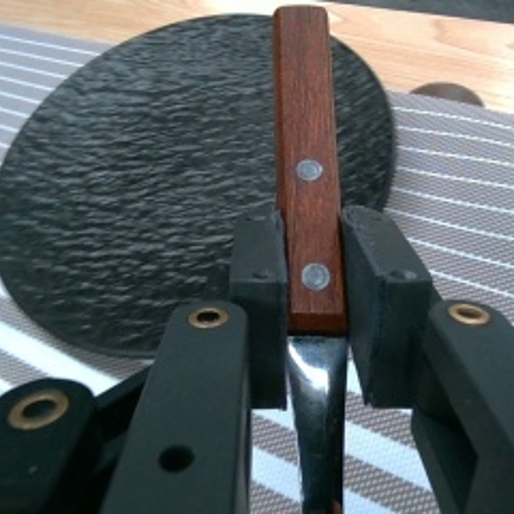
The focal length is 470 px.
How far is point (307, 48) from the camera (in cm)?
11.5
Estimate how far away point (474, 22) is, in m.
0.302
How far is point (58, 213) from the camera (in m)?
0.241
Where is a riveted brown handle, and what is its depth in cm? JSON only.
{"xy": [307, 195], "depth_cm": 9.6}
